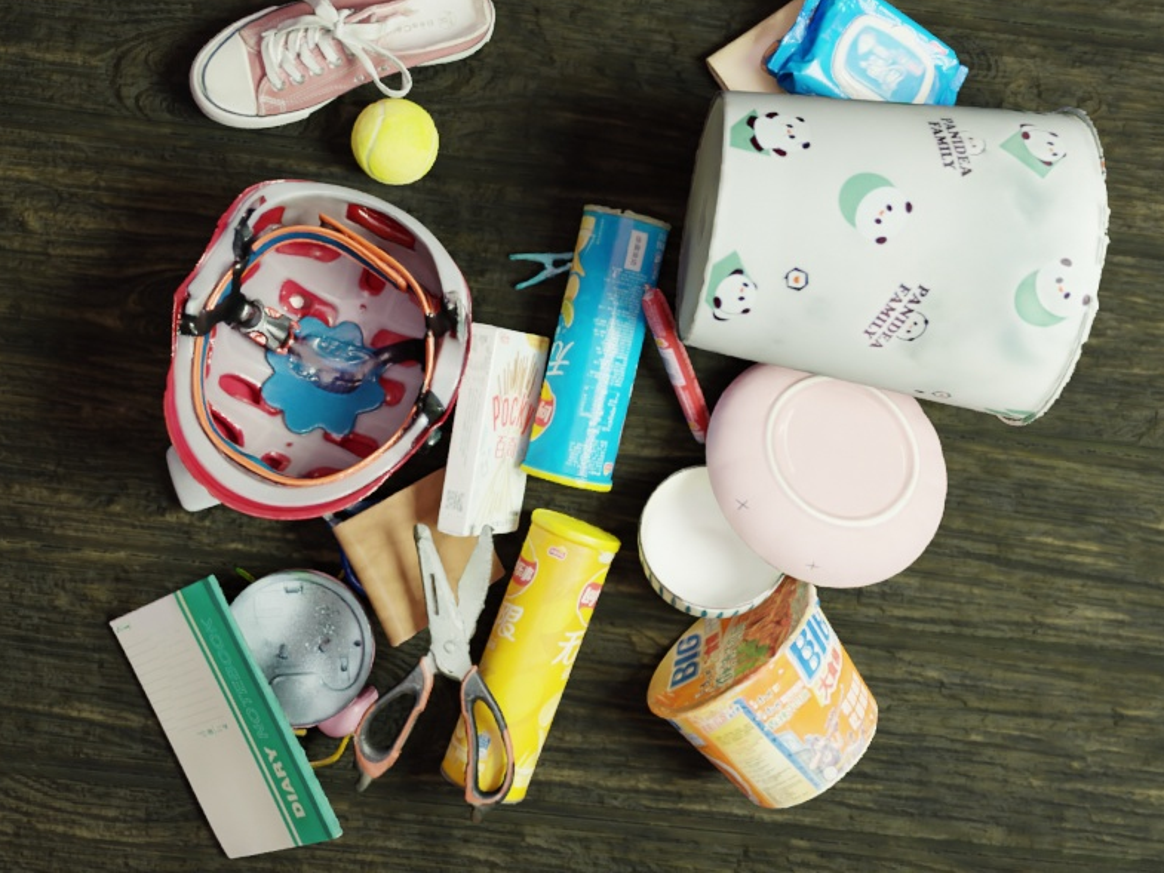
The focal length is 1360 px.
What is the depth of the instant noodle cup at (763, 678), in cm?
101.8
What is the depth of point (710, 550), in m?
1.008
